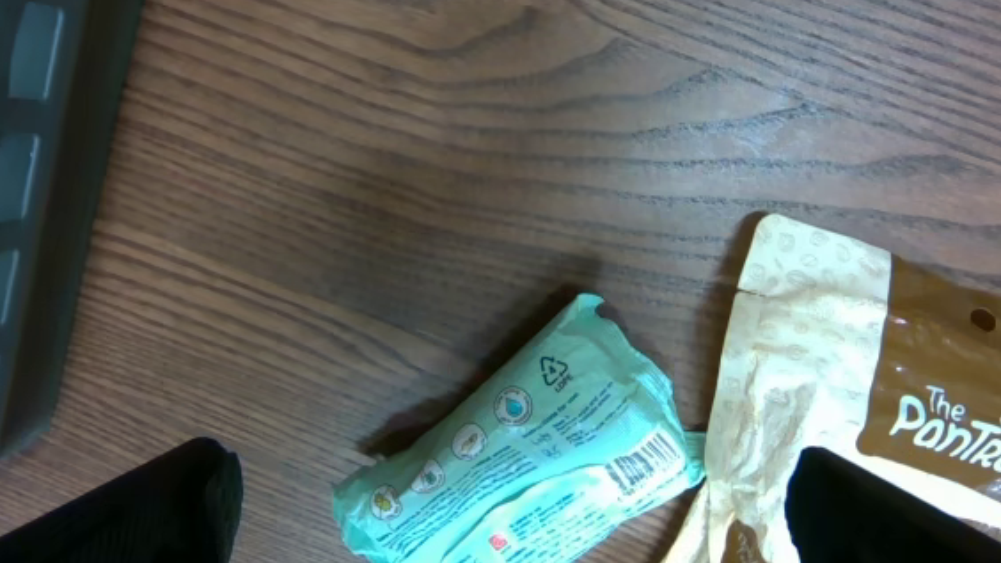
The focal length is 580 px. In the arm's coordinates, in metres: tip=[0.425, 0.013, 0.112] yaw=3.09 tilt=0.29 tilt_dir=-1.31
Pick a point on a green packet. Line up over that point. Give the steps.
Green packet: at (561, 451)
Going straight down, the gripper lands at: (532, 303)
Error right in the image ≈ 0.011 m
Error up in the image ≈ -0.045 m
Image right, in the arm's axes = (cos(yaw), sin(yaw)) = (cos(3.09), sin(3.09)) = (-0.999, 0.052)
Image up, in the arm's axes = (-sin(yaw), cos(yaw)) = (-0.052, -0.999)
Move = error right · image right + error up · image up = 0.011 · (-0.999, 0.052) + (-0.045) · (-0.052, -0.999) = (-0.009, 0.046) m
New position = tip + move = (0.425, 0.013) + (-0.009, 0.046) = (0.416, 0.059) m
Distance to move = √((-0.009)² + 0.046²) = 0.047 m
Already lined up (within 0.02 m)? 0.047 ≥ 0.02, so no
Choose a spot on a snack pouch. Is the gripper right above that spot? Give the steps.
Snack pouch: at (897, 368)
Going straight down, the gripper lands at: (532, 303)
Error right in the image ≈ 0.112 m
Error up in the image ≈ -0.008 m
Image right, in the arm's axes = (cos(yaw), sin(yaw)) = (cos(3.09), sin(3.09)) = (-0.999, 0.052)
Image up, in the arm's axes = (-sin(yaw), cos(yaw)) = (-0.052, -0.999)
Move = error right · image right + error up · image up = 0.112 · (-0.999, 0.052) + (-0.008) · (-0.052, -0.999) = (-0.111, 0.014) m
New position = tip + move = (0.425, 0.013) + (-0.111, 0.014) = (0.314, 0.027) m
Distance to move = √((-0.111)² + 0.014²) = 0.112 m
Lined up (within 0.02 m)? 0.112 ≥ 0.02, so no
